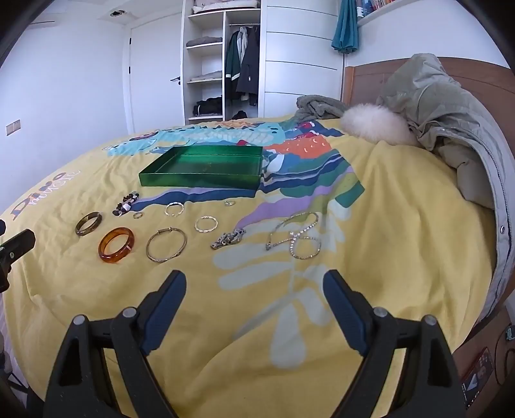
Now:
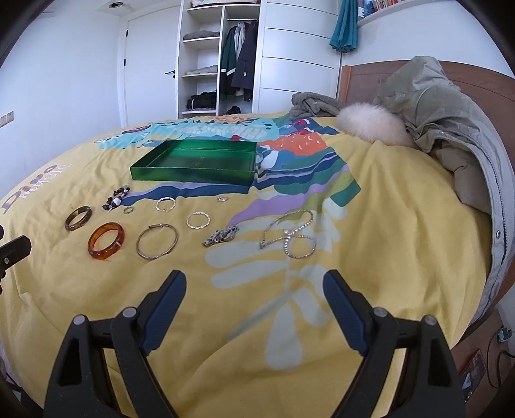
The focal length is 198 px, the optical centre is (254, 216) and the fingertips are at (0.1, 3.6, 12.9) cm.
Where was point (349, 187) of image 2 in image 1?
[353, 188]
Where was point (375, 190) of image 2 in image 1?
[378, 190]
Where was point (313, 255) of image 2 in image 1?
[318, 256]
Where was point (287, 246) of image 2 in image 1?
[293, 247]
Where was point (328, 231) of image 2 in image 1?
[333, 231]
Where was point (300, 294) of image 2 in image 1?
[304, 294]
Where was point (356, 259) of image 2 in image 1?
[359, 259]
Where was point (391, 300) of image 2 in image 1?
[393, 299]
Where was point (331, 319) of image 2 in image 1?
[333, 319]
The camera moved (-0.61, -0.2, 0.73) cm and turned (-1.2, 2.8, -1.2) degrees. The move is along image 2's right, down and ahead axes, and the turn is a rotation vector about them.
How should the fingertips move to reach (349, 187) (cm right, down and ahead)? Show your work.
Same point in image 1: (353, 188)
Lens distortion: too large to triangulate
Estimated depth ≈ 31.5 cm
Right of the camera ≈ 16.4 cm
Down from the camera ≈ -5.0 cm
Offset = (right, down, depth) - fingertips = (16.4, -5.0, 31.5) - (0.1, 3.6, 12.9) = (16.3, -8.6, 18.6) cm
Between the fingers? no
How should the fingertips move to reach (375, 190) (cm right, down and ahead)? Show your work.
Same point in image 1: (378, 190)
Lens distortion: too large to triangulate
Estimated depth ≈ 25.3 cm
Right of the camera ≈ 17.9 cm
Down from the camera ≈ -3.8 cm
Offset = (right, down, depth) - fingertips = (17.9, -3.8, 25.3) - (0.1, 3.6, 12.9) = (17.8, -7.4, 12.4) cm
Between the fingers? no
